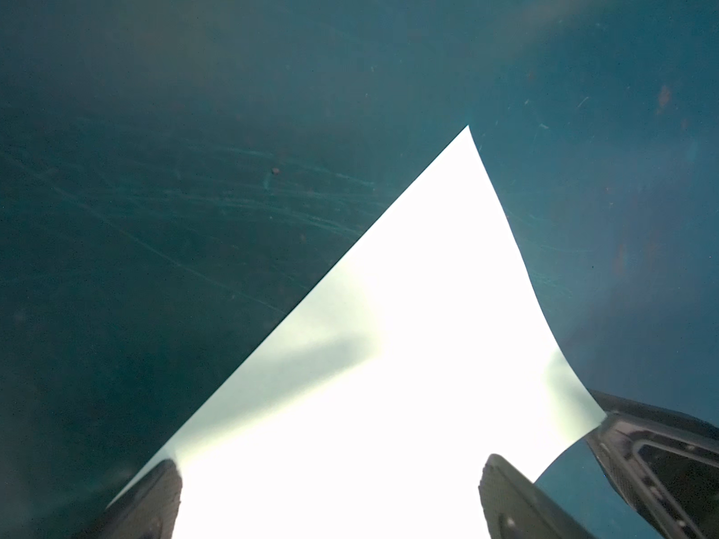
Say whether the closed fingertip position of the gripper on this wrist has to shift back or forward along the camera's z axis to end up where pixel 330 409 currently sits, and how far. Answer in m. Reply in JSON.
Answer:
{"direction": "forward", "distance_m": 0.024}

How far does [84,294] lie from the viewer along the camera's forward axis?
0.073 metres

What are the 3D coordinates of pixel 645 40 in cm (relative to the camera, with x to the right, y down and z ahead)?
(17.3, -13.1, 21.1)

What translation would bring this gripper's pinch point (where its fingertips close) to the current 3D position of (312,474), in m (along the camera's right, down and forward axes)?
(-0.008, 0.019, 0.022)

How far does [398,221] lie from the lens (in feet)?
0.412

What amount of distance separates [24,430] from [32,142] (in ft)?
0.226

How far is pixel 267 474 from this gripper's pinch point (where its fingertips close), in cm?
3.1

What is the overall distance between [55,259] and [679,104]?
36.9 centimetres

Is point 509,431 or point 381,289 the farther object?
point 509,431

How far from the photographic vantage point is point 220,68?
8.7 centimetres

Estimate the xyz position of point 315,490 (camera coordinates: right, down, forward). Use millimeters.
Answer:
(-18, 82, 114)

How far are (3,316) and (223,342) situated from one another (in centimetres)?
5.3

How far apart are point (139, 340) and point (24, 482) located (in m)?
0.044

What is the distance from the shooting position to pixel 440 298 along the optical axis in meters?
0.142

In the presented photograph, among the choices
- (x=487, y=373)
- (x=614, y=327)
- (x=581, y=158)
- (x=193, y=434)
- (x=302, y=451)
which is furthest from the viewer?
(x=614, y=327)

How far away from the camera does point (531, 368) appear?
184 mm

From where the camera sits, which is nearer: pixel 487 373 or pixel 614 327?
pixel 487 373

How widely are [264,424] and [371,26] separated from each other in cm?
13.8

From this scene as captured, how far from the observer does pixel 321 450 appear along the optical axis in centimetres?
11.4

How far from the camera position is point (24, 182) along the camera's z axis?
6.6cm

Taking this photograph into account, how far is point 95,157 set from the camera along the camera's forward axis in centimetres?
7.3

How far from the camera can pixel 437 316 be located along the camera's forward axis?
0.463ft

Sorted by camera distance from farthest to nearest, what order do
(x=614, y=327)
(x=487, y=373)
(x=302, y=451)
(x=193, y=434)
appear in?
(x=614, y=327) → (x=487, y=373) → (x=302, y=451) → (x=193, y=434)

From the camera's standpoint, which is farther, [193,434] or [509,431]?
[509,431]

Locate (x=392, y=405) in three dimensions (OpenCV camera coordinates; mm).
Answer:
(14, 56, 130)

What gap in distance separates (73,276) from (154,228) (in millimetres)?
23

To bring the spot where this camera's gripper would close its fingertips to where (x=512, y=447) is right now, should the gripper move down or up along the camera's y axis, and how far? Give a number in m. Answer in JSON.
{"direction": "down", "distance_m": 0.043}
